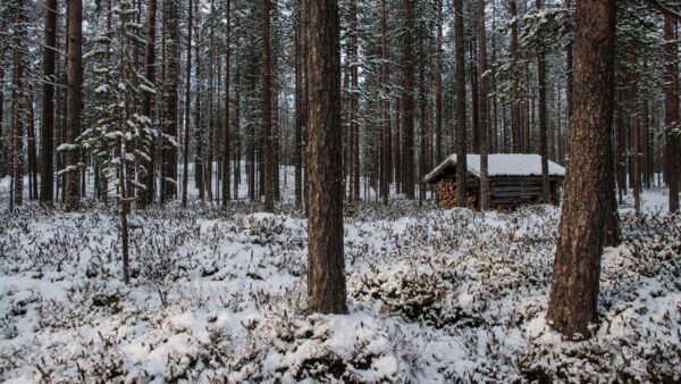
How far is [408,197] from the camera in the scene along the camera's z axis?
996 inches

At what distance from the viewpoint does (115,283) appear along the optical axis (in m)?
6.49

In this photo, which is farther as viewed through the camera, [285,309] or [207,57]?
[207,57]

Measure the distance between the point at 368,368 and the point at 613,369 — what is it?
2.79 metres

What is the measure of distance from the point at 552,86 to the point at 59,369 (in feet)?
165

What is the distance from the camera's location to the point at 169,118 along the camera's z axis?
22750mm

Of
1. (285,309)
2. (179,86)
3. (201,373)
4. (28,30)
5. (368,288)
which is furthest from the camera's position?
(179,86)

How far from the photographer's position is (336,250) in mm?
5301

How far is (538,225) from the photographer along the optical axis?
9.95 m

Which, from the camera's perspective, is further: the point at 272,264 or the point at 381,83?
the point at 381,83

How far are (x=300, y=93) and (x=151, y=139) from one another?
56.2 ft

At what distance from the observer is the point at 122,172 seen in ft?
22.8

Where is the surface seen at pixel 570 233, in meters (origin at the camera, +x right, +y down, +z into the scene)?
(3.02, 0.54, 5.29)

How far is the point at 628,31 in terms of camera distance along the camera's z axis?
29.9 ft

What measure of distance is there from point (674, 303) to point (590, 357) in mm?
1710

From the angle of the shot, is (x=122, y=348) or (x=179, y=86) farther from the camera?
(x=179, y=86)

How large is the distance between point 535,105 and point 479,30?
35446 millimetres

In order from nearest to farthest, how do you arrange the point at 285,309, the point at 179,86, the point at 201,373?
the point at 201,373 < the point at 285,309 < the point at 179,86

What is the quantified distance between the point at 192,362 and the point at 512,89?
37.7 ft

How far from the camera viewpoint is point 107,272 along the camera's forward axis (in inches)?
264

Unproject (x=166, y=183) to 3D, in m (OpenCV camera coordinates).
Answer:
(-13.14, -0.64, 30.41)

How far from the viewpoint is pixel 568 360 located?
15.9ft

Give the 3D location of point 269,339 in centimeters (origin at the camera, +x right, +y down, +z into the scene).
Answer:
(-88, 182, 498)
